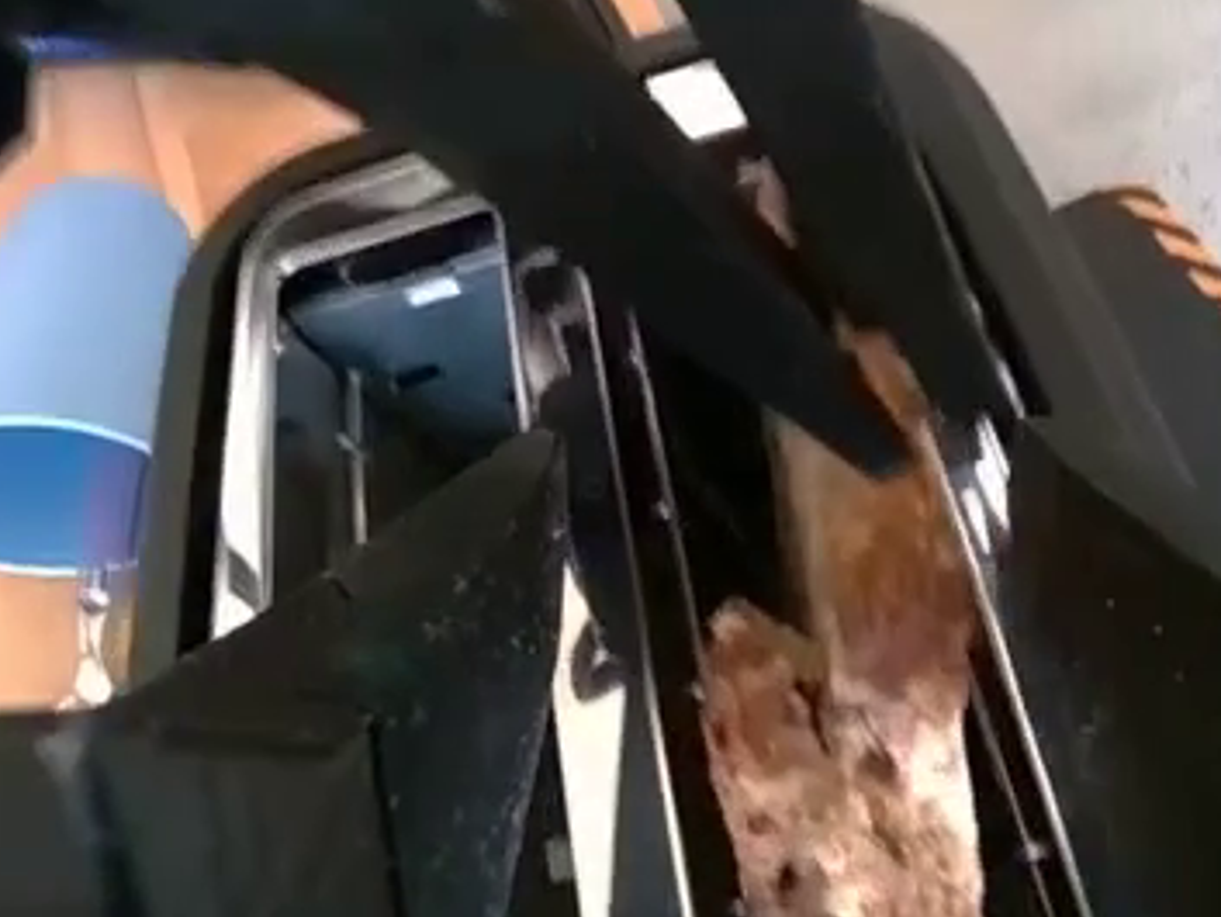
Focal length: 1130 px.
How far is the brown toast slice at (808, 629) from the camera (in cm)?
11.9
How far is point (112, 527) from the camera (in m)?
0.328
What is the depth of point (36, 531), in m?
0.323
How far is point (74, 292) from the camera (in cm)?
30.4
